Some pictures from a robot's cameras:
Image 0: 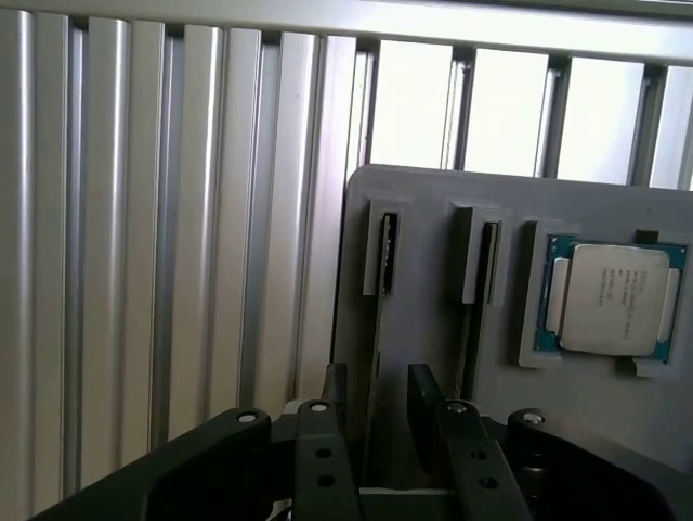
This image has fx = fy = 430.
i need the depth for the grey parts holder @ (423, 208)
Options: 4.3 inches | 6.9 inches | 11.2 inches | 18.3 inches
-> 6.9 inches
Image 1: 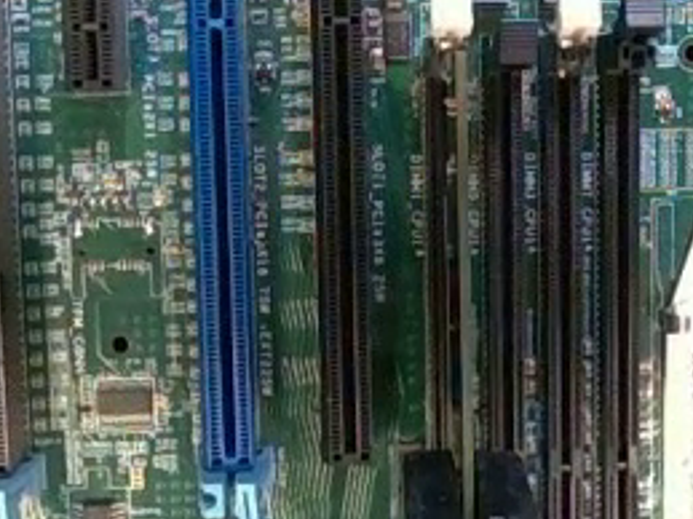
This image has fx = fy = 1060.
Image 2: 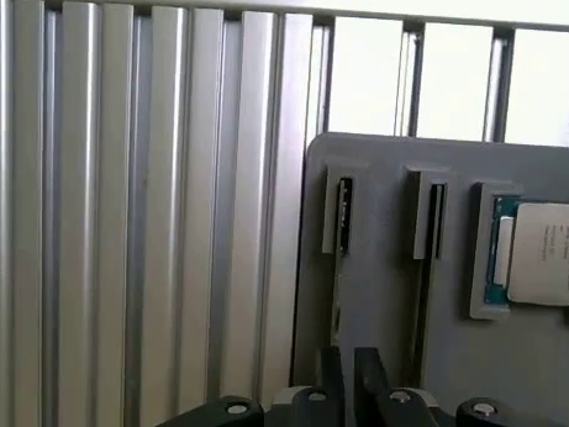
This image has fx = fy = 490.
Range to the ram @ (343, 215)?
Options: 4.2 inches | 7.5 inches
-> 7.5 inches
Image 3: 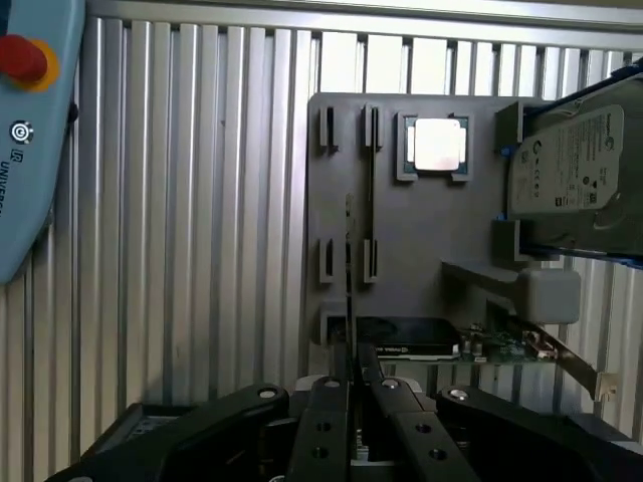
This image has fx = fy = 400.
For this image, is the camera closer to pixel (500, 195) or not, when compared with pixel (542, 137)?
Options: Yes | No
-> No
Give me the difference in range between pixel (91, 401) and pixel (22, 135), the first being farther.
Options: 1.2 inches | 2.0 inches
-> 2.0 inches
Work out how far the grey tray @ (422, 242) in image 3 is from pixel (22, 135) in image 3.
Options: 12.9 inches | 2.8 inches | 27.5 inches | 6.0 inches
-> 12.9 inches
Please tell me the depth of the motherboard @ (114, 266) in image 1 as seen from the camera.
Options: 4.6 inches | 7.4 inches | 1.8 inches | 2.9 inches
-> 7.4 inches
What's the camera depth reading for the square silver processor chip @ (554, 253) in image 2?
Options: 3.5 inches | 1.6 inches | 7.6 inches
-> 7.6 inches
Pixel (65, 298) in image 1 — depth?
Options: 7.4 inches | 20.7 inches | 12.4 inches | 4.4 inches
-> 7.4 inches
